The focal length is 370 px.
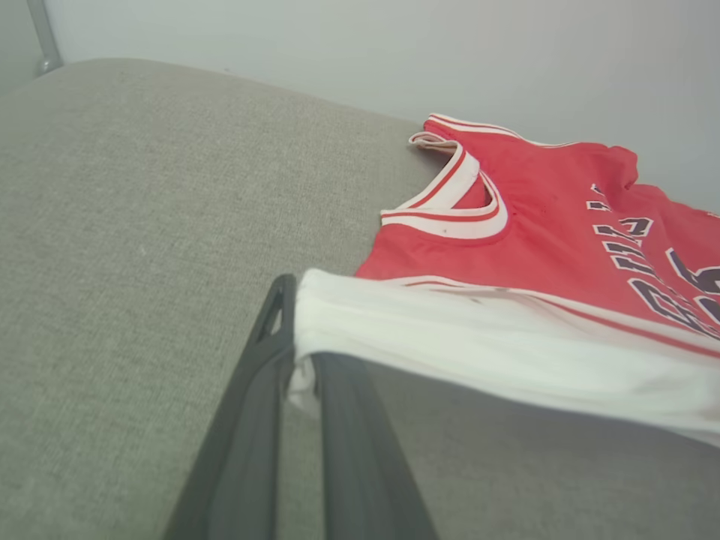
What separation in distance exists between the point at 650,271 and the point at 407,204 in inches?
6.59

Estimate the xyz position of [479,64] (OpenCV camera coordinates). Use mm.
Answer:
(156, -269, 487)

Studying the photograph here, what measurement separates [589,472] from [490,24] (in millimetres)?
482

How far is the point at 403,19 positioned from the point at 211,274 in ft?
1.431

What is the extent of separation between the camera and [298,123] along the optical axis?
31.9 cm

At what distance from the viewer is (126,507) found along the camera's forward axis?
0.123 m

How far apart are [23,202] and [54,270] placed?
0.062 metres

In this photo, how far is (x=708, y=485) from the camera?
0.191 meters

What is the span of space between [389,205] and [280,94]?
19.3 cm

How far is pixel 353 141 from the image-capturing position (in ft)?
1.053

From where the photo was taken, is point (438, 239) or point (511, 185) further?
point (511, 185)

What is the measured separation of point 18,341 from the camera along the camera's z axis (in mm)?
144

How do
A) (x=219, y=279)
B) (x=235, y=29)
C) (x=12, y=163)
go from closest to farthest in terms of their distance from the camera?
(x=219, y=279) < (x=12, y=163) < (x=235, y=29)

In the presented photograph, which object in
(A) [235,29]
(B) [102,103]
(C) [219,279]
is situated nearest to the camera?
(C) [219,279]

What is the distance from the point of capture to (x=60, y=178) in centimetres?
21.0

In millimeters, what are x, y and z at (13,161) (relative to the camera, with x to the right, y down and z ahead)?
(-229, -72, 212)

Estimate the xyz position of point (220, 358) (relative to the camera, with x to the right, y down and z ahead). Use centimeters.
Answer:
(-6.4, 4.1, 16.4)

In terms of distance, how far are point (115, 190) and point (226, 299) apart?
11.1cm

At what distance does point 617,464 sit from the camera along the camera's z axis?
185 mm

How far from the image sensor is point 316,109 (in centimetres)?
35.3

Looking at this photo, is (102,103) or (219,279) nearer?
(219,279)

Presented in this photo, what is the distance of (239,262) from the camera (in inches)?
7.82

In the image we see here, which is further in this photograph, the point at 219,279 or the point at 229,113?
the point at 229,113
